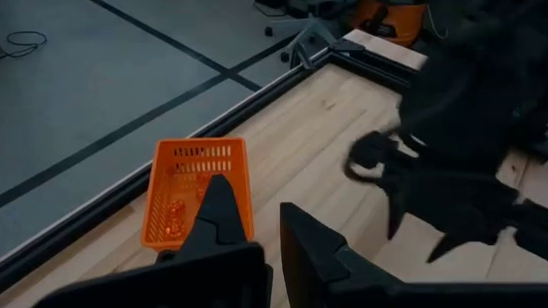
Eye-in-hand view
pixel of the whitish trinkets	not in this picture
